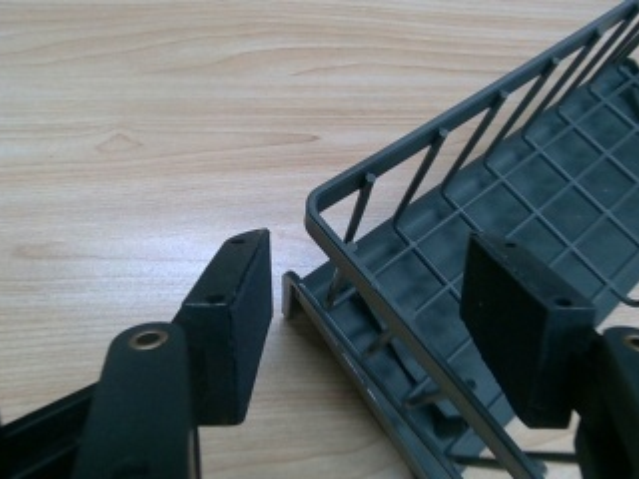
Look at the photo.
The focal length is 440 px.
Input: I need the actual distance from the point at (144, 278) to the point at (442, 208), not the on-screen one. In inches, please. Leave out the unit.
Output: 5.8
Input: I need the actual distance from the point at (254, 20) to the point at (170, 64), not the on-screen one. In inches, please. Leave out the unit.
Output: 2.5
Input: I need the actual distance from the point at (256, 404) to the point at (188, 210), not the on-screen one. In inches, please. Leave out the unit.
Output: 3.8
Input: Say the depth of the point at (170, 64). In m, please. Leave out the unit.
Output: 0.249
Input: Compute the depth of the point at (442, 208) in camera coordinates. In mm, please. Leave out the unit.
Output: 223
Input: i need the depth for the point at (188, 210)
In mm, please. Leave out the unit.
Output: 212
